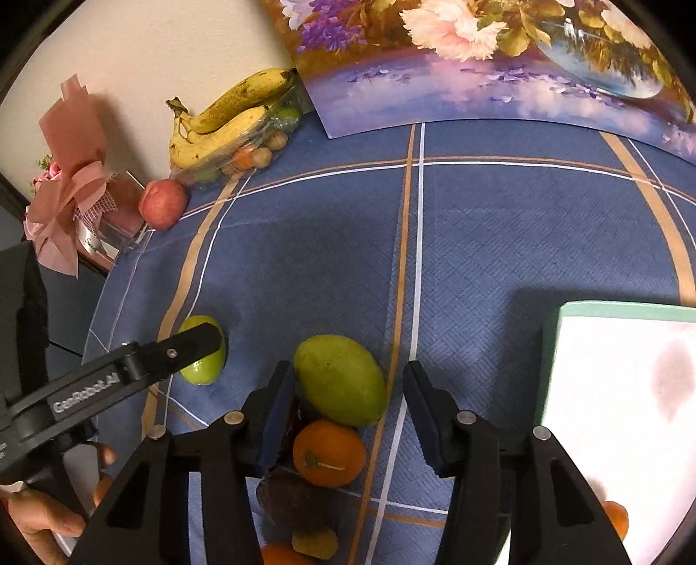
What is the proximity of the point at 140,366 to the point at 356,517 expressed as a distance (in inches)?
5.07

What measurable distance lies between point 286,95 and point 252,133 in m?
0.067

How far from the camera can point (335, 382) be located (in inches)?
4.42

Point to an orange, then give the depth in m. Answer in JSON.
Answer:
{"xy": [329, 452], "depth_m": 0.104}

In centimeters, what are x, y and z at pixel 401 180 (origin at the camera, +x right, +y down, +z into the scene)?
(4.1, -8.8, 18.0)

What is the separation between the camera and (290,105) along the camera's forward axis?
0.837ft

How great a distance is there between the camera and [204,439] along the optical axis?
0.215 ft

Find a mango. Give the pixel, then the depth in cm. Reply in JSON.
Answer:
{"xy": [340, 378], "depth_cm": 11.2}

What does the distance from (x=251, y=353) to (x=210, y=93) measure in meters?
0.367

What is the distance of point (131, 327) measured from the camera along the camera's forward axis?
0.273 m

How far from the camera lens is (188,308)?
0.223m

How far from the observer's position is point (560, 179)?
129mm

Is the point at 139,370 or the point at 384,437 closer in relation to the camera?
the point at 139,370

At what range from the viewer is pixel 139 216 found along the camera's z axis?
0.364 meters

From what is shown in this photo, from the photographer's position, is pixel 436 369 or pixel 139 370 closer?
pixel 139 370

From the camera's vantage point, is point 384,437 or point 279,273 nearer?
point 384,437

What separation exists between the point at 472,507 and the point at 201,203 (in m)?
0.394

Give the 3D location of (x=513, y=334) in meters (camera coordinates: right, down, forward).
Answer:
(0.084, 0.018, 0.115)

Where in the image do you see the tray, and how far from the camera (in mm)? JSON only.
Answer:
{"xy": [549, 348], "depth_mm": 86}

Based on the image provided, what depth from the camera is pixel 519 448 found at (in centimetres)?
6.1
